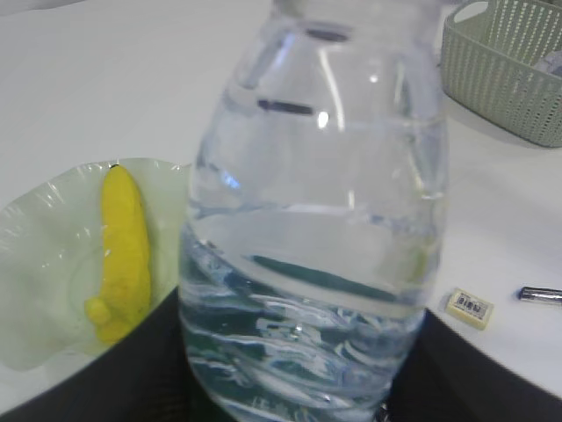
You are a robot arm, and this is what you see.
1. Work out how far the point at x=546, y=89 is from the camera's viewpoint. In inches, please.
17.8 inches
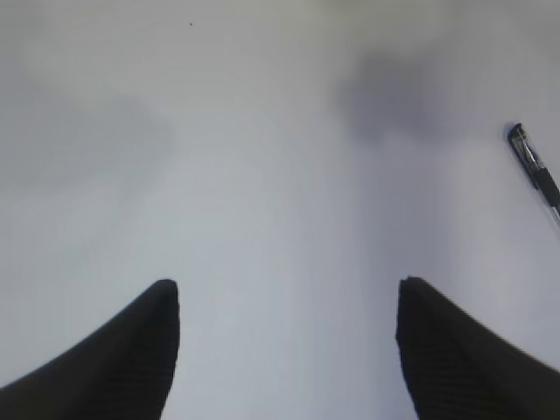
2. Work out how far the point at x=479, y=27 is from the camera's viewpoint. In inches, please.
13.2 inches
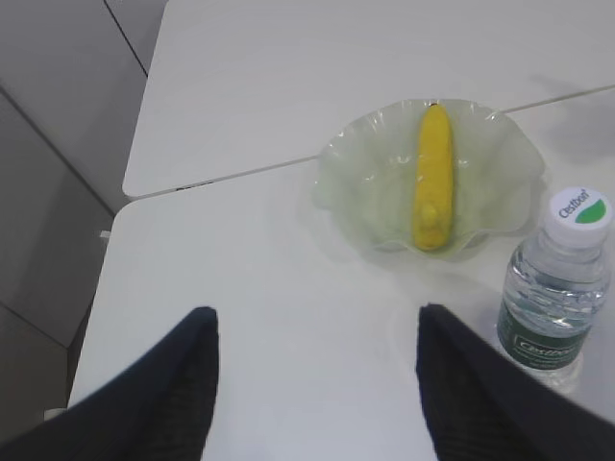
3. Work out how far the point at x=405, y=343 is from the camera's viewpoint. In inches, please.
16.1 inches
